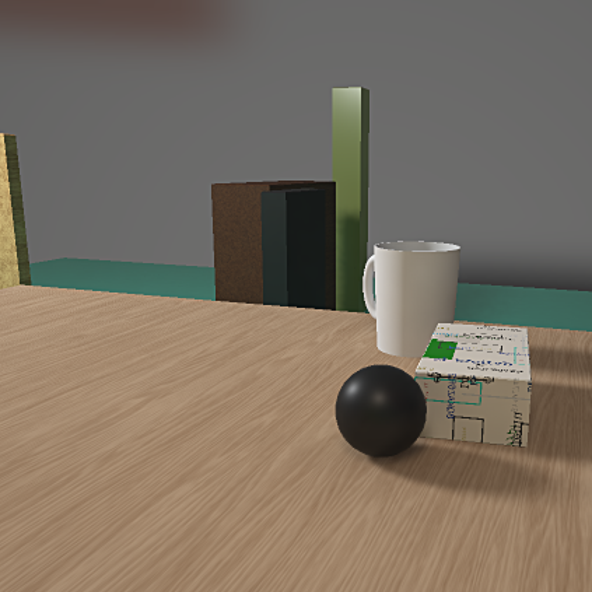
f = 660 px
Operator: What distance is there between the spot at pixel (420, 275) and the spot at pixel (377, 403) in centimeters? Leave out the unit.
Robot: 24.2
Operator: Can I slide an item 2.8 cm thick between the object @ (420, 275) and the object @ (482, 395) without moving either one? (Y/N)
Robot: Y
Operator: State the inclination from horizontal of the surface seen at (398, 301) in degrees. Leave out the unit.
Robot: 87
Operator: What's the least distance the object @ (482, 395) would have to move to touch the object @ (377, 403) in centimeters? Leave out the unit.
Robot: 0.6
